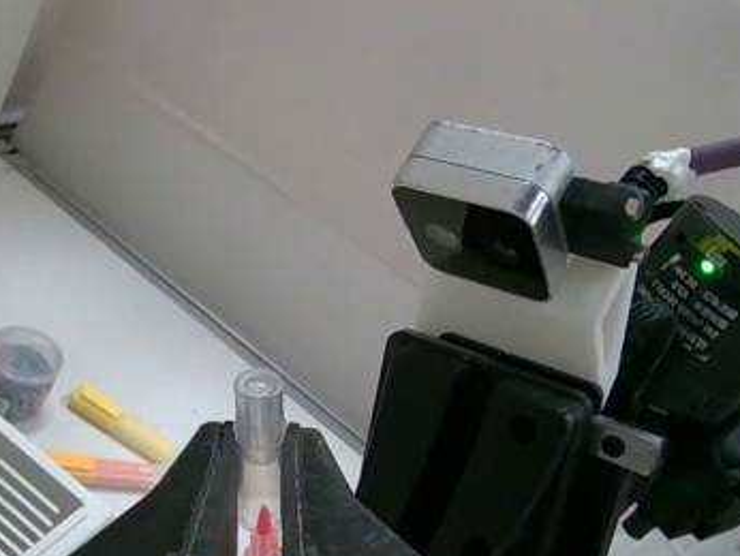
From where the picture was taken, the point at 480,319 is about 23.6 cm away.
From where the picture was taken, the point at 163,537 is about 8.9 cm away.
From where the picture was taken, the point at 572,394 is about 21.3 cm away.
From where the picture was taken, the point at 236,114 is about 92.8 cm away.
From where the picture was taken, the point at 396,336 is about 23.6 cm away.
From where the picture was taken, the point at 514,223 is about 20.4 cm away.
